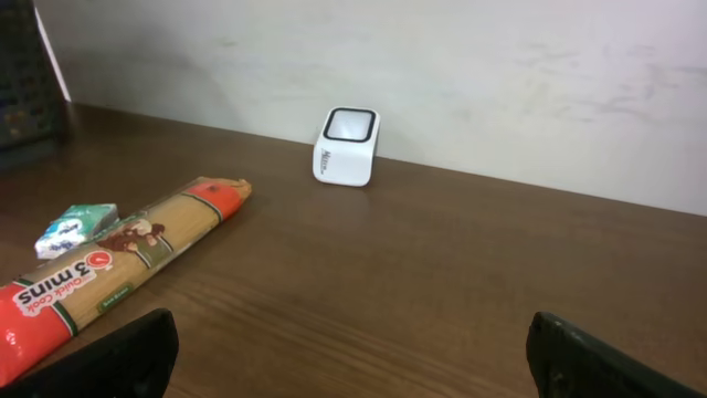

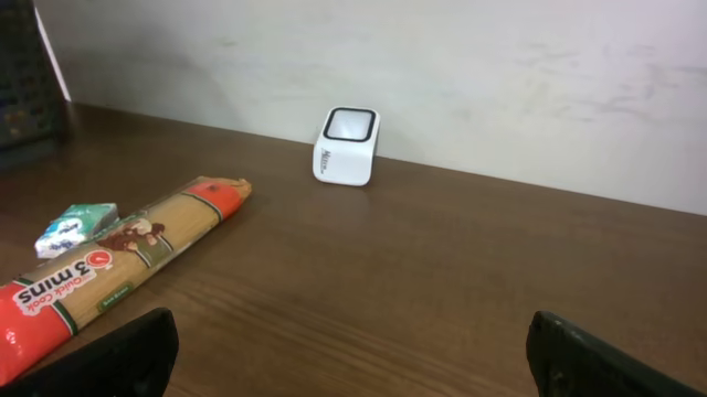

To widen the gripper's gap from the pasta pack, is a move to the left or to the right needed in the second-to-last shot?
right
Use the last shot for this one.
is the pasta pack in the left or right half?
left
